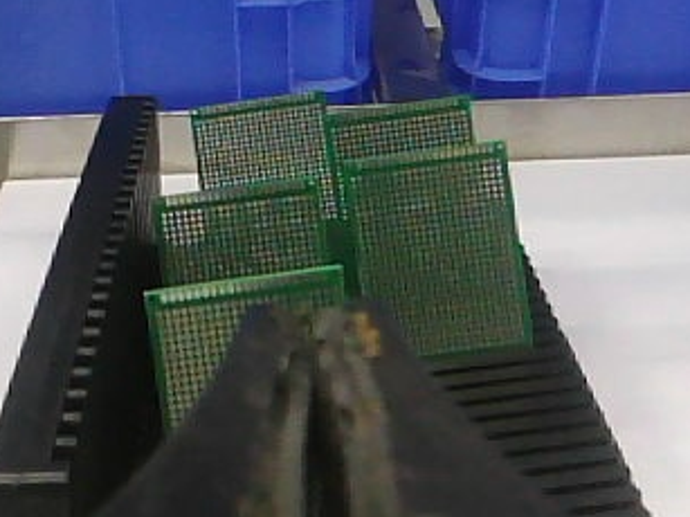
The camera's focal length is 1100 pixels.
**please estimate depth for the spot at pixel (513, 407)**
38 centimeters.

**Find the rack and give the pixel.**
(73, 378)

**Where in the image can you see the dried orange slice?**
Not in the image.

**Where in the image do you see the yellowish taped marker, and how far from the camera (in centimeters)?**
Can't see any yellowish taped marker.

